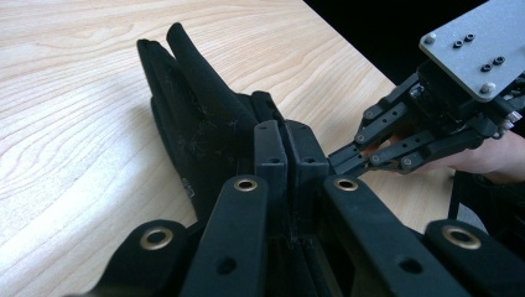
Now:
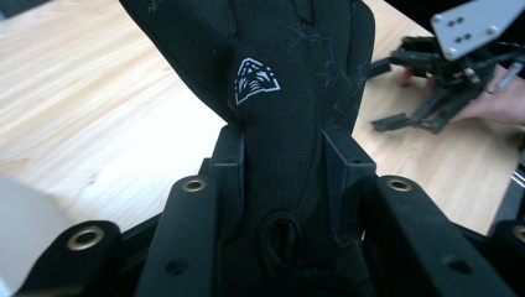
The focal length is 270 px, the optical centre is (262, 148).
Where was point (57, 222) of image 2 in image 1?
out of view
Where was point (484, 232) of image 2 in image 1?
hidden
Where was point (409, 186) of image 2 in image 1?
on the gripper
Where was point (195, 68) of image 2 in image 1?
moved
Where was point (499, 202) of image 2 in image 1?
hidden
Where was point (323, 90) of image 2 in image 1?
moved
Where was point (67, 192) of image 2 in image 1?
out of view
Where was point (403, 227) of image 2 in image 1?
on the gripper
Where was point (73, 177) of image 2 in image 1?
out of view
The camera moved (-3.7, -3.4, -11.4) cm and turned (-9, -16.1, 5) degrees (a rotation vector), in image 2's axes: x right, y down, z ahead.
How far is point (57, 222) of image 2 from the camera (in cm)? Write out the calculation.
Match in image 1: out of view, so can't triangulate
Depth by eye ≈ 24.3 cm
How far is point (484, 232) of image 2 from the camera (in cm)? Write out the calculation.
Match in image 1: hidden, so can't triangulate
Depth by eye ≈ 31.4 cm
